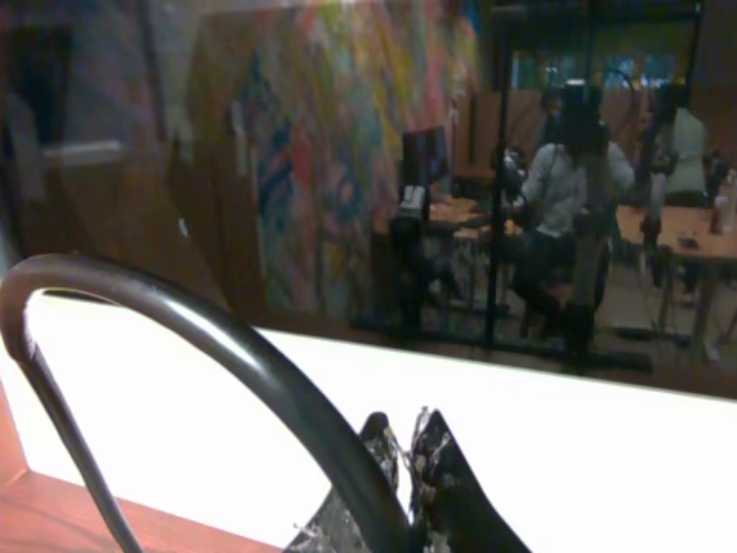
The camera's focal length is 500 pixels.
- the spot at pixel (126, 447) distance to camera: 911 millimetres.
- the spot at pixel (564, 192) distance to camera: 544 millimetres.
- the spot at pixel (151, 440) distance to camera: 877 millimetres.
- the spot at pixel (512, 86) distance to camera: 527 millimetres.
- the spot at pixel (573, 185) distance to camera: 538 millimetres.
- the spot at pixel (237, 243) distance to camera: 730 millimetres.
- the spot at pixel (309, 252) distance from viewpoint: 690 millimetres.
